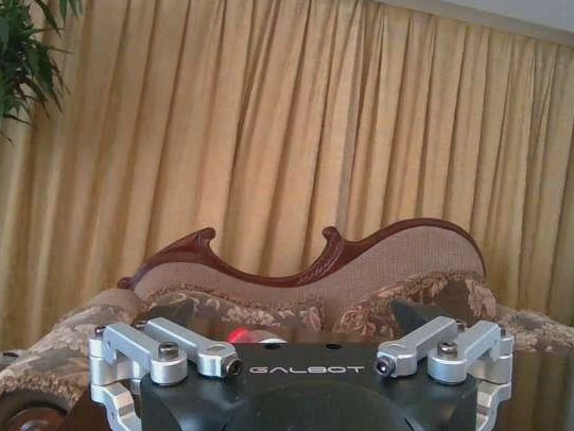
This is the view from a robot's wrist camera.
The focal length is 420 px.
[request] Can you tell how far the point at <416, 40> is from the camera?
[reply] 2.60 m
[request] Is the camera more than 2 m away from the point at <528, 83>?
[reply] yep
[request] How much distance lies between the point at <126, 231> and the point at <416, 40>, point to point?
[reply] 2.08 m
[request] What distance is the point at <461, 61> from the camera at?
[reply] 2.66 m
[request] Looking at this photo, what's the depth of the point at <106, 126>?
[reply] 2.22 m
[request] Estimate the distance that separates the point at <461, 61> and the point at <298, 144>.
[reply] 1.20 m
[request] What distance separates the point at <126, 231> from the camera?
[reply] 2.27 m
